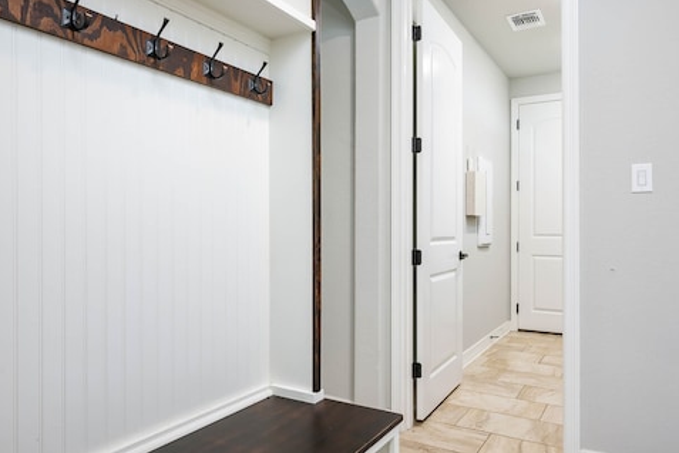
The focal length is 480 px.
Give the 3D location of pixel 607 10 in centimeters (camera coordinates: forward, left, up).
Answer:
(190, -110, 89)

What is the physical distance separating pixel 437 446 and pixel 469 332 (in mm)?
1599

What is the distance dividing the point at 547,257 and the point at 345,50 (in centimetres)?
328

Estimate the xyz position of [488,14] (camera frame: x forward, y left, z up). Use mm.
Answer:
(3442, -1097, 1546)

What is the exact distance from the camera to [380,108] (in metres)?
2.36

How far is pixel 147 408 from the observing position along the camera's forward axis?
1.23 m

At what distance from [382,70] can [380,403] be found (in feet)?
5.42

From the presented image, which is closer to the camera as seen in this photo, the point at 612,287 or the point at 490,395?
the point at 612,287

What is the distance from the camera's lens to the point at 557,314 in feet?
15.3

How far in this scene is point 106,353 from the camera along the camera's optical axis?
3.75 ft

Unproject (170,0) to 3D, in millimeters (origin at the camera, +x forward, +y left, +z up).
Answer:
(1269, 433, 581)

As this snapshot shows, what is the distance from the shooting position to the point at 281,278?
61.6 inches

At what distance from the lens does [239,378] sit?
1492 mm

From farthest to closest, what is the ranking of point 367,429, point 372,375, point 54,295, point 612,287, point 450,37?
point 450,37, point 372,375, point 612,287, point 367,429, point 54,295

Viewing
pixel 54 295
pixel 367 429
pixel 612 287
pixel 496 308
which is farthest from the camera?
pixel 496 308

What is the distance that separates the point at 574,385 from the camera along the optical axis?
198 cm

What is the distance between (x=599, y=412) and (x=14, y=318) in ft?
6.69

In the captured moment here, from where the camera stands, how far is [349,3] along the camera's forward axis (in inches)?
93.3

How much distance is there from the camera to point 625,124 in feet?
6.12

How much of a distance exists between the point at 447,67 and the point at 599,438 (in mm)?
2099

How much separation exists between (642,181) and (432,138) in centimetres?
107

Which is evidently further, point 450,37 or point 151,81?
point 450,37

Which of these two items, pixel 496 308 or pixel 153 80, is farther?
pixel 496 308
